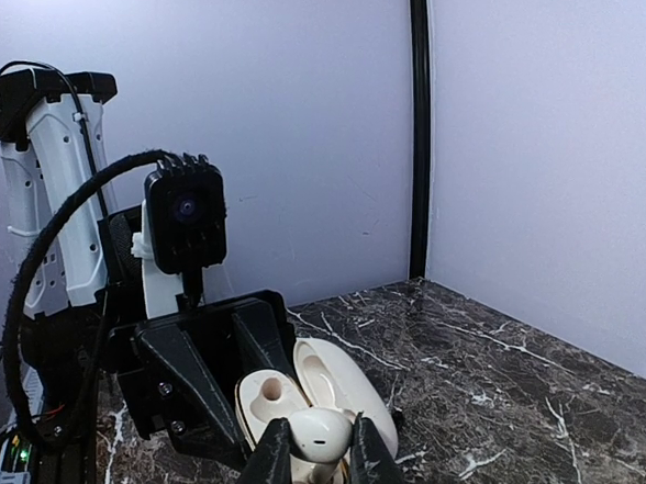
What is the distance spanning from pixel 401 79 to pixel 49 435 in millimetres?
930

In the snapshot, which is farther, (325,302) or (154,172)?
(325,302)

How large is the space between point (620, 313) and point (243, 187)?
27.74 inches

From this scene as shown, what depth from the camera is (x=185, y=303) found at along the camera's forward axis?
0.640 ft

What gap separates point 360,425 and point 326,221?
0.711 metres

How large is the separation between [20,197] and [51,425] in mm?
276

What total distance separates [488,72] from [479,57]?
0.043 m

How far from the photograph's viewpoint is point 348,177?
0.797 metres

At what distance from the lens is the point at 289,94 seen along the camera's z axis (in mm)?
695

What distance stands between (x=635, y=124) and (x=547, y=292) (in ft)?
1.105

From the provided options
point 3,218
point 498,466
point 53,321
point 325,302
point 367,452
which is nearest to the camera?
point 367,452

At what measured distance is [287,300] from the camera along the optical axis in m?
0.785

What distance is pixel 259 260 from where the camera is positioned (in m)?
0.736

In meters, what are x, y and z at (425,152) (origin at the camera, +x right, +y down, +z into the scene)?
(0.243, -0.212, 0.851)

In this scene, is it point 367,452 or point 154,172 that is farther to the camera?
point 154,172

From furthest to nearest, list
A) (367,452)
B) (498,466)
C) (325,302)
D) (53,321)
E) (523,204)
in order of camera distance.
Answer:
(325,302), (523,204), (53,321), (498,466), (367,452)

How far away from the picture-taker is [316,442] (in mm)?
83

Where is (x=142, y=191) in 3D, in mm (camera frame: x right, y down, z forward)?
(-316, -89, 604)

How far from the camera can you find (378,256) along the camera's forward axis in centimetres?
87.9

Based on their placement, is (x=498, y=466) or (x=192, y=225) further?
(x=498, y=466)

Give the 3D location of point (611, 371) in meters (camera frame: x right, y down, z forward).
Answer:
(0.447, 0.199, 0.441)

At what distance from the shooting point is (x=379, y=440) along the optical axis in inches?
3.14

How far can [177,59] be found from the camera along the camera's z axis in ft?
1.900
